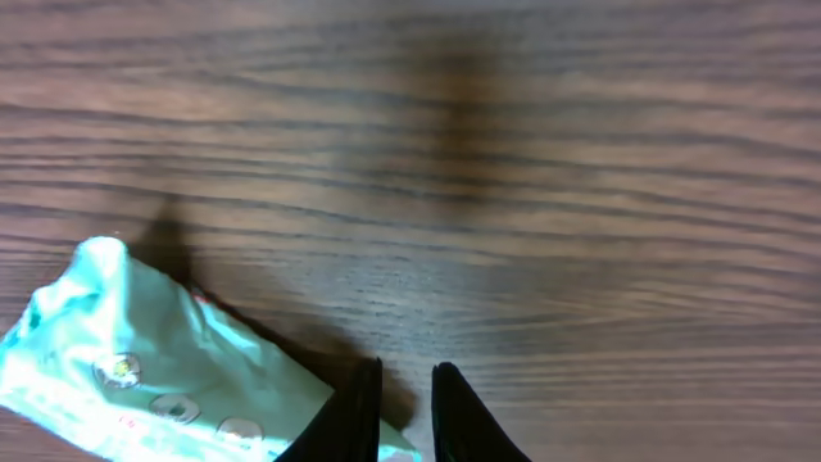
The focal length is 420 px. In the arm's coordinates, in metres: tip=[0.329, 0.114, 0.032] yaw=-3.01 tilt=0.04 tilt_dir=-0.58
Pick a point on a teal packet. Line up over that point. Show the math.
Teal packet: pixel (137, 371)
Where the gripper would land: (410, 288)
Gap right in the picture ≈ -0.076 m
Gap up in the picture ≈ -0.013 m
Picture right, in the arm's axes = (cos(yaw), sin(yaw)) = (cos(-3.01), sin(-3.01)) = (-0.991, -0.131)
Picture up, in the arm's axes = (-sin(yaw), cos(yaw)) = (0.131, -0.991)
Move = gap right × picture right + gap up × picture up = -0.076 × (-0.991, -0.131) + (-0.013) × (0.131, -0.991) = (0.074, 0.023) m
New position = tip + move = (0.329, 0.114) + (0.074, 0.023) = (0.403, 0.137) m
Distance to move = √(0.074² + 0.023²) = 0.077 m
Lined up to begin with (within 0.02 m)? 0.077 ≥ 0.02, so no
